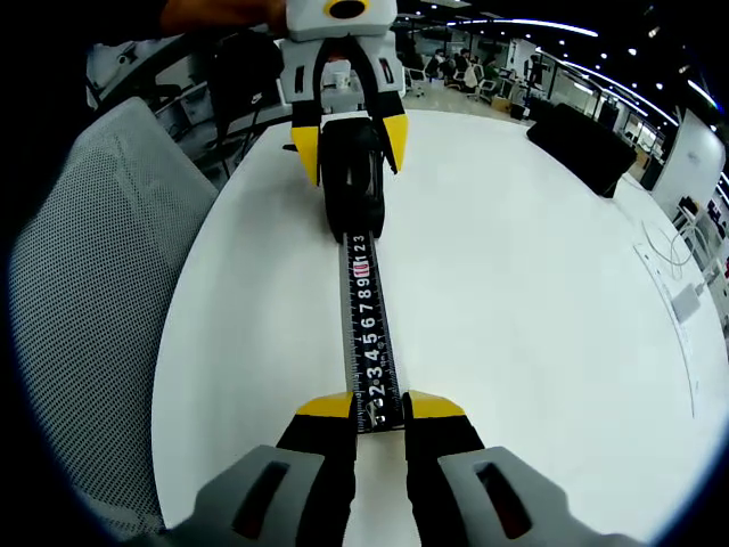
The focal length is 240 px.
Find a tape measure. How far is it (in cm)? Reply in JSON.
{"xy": [376, 388], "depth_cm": 12.0}
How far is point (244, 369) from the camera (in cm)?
13.1
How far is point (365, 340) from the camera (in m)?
0.136
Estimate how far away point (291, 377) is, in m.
0.130
